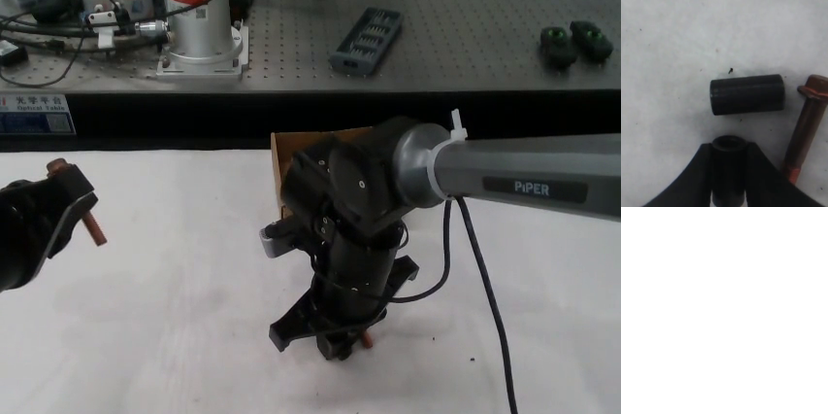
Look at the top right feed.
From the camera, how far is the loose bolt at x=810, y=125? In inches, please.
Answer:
around 4.1 inches
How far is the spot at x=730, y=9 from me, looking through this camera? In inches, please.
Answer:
around 3.9 inches
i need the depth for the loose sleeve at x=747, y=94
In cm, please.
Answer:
around 9.8 centimetres
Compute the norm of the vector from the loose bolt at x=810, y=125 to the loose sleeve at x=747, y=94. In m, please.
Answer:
around 0.035 metres
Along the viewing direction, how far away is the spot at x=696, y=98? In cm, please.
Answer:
around 11.5 centimetres
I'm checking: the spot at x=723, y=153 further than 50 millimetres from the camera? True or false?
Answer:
true
